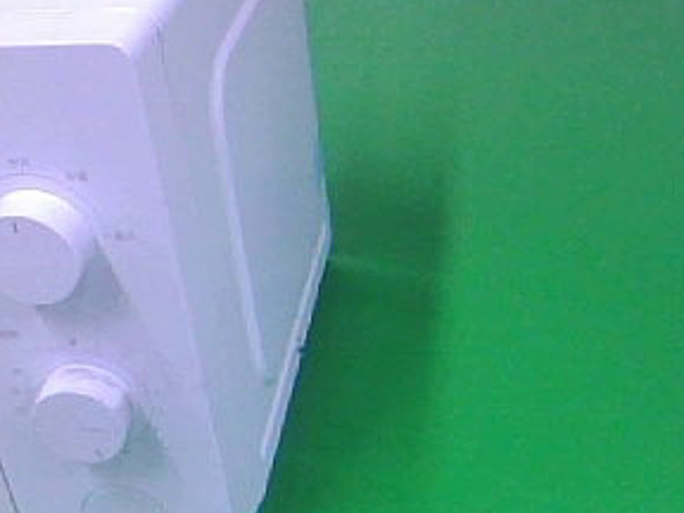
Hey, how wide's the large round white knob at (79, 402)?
about 0.034 metres
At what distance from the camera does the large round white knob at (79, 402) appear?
about 0.443 metres
